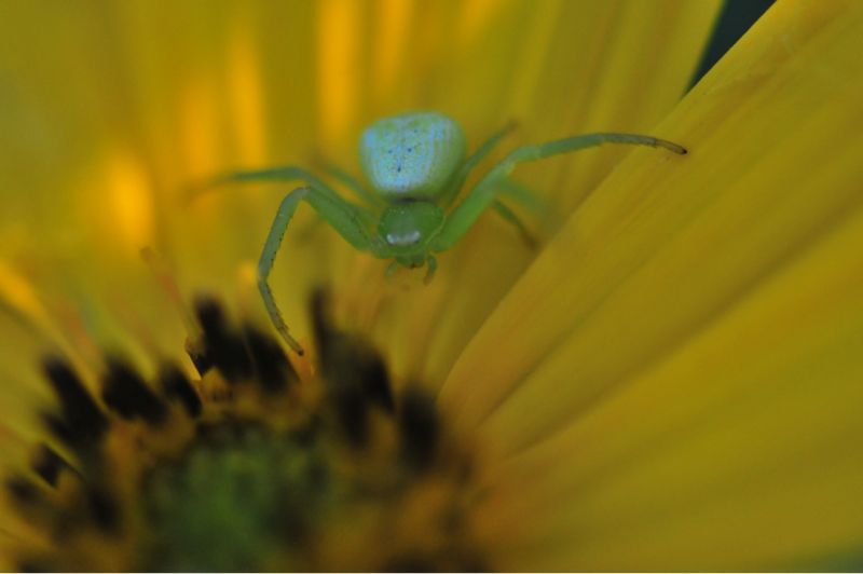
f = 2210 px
How far off is the spider at (408, 192) from whoever took this picture? -> ~7.1 cm
Estimate how far from the lens the spot at pixel (535, 161) is. -> ~6.5 cm
The spot at pixel (365, 41) is how far from the camera? -> ~6.6 cm
How much distance separates the camera from the spot at pixel (170, 437)? -> ~6.1 cm
How far off is the spot at pixel (784, 73) from whoever took this picture? -> ~5.6 cm
Length of the straight line joining the spot at pixel (170, 437) and the spider at (408, 192)? -> ~1.4 cm
